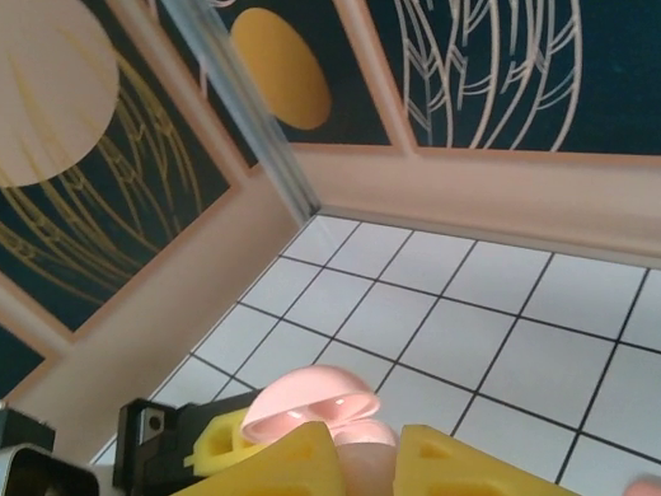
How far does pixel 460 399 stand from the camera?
1.572 feet

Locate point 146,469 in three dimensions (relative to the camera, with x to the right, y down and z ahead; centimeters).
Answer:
(-6.8, 8.2, 18.6)

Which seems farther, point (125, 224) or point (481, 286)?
point (125, 224)

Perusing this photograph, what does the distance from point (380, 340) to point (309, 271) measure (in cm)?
19.4

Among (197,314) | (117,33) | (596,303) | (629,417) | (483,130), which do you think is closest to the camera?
(629,417)

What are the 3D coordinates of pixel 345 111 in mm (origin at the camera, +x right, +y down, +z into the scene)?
(20, -183, 683)

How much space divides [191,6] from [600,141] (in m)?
0.547

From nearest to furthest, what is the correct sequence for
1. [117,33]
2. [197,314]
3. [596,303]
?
[596,303] → [117,33] → [197,314]

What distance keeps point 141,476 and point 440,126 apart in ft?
1.670

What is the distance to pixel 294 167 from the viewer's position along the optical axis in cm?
85.1

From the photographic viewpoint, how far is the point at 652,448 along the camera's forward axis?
37.4 cm

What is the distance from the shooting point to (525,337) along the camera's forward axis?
1.639 ft

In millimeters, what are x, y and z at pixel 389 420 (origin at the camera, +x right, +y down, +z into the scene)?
(60, 174, 498)

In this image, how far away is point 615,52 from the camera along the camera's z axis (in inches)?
16.26

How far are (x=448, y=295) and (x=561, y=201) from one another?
167mm

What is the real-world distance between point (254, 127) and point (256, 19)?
174mm

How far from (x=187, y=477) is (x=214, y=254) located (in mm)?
644

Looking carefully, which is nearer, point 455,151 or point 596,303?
point 596,303

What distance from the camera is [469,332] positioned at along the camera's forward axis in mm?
535

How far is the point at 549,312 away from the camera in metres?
0.508

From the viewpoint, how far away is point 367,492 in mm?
89

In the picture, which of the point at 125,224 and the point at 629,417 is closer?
the point at 629,417

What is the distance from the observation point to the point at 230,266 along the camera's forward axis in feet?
2.690
